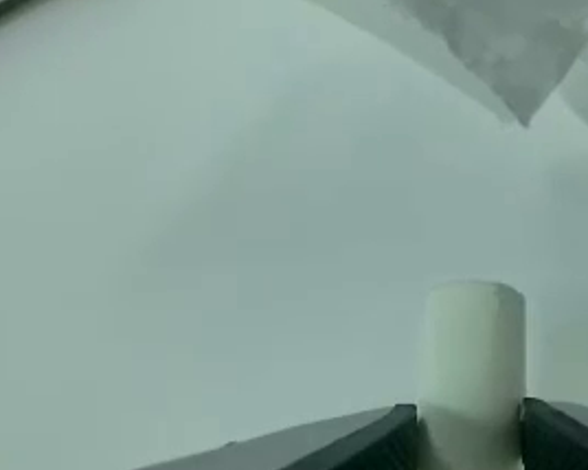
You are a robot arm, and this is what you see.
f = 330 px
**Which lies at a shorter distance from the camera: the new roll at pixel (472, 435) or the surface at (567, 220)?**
The new roll at pixel (472, 435)

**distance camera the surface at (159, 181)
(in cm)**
33.1 centimeters

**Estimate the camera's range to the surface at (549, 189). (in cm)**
27.0 centimeters

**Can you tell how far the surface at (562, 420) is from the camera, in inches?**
2.5 inches

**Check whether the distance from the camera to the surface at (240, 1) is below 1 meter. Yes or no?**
Yes

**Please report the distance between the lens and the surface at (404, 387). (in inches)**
7.4 inches

